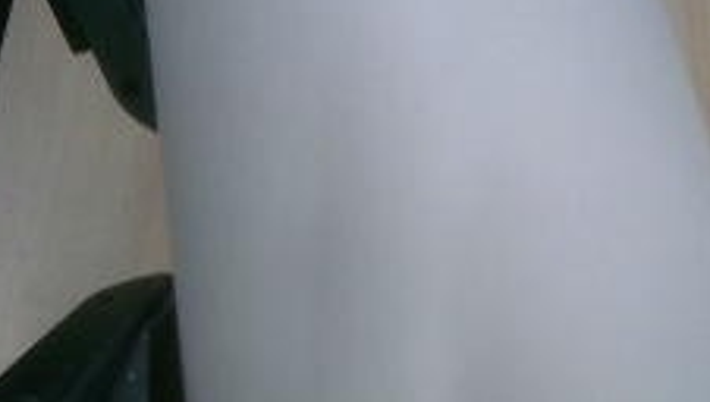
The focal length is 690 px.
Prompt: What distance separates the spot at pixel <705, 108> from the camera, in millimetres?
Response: 221

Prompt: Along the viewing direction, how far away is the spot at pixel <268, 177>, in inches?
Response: 2.4

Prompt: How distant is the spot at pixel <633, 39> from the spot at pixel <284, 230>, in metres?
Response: 0.038

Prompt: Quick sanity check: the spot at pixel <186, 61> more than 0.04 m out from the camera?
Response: yes

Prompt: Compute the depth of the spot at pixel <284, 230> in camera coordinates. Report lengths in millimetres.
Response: 60

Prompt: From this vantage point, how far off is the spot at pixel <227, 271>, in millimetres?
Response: 63

